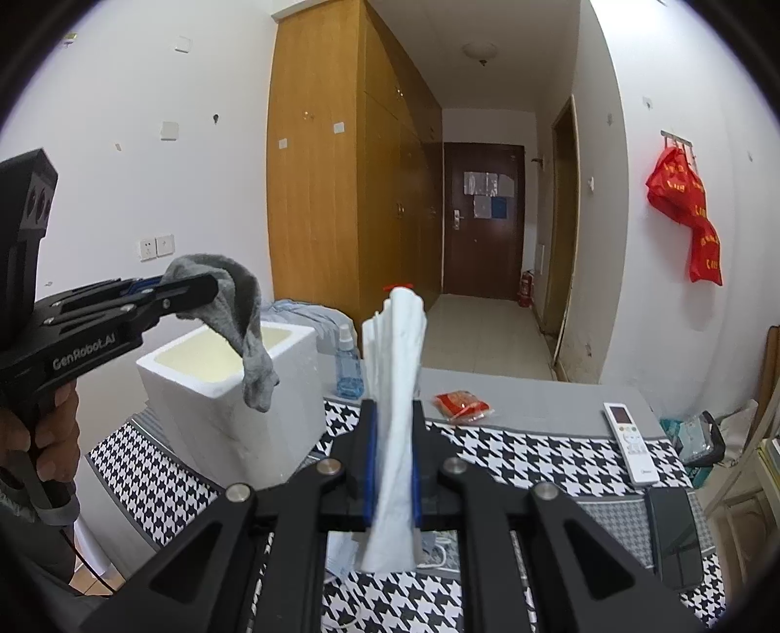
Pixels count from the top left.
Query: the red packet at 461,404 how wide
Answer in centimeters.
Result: About 7.1 centimeters
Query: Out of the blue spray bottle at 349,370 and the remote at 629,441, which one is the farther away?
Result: The blue spray bottle
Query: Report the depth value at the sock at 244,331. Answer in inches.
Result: About 7.7 inches
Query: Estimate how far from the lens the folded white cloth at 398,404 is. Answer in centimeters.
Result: About 10.4 centimeters
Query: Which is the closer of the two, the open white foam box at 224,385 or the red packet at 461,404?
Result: The open white foam box
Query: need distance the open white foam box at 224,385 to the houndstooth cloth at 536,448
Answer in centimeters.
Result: About 39.3 centimeters
